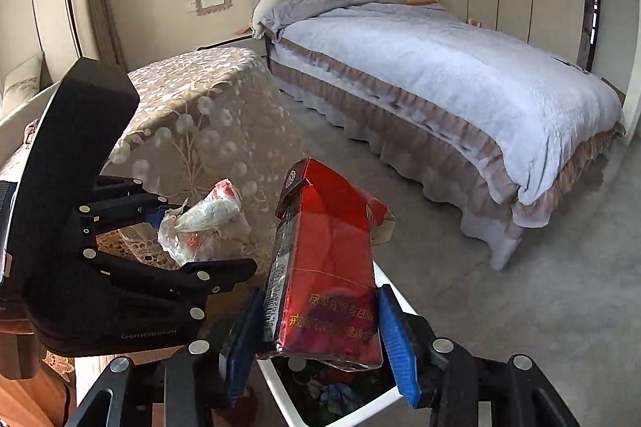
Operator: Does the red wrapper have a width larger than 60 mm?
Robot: No
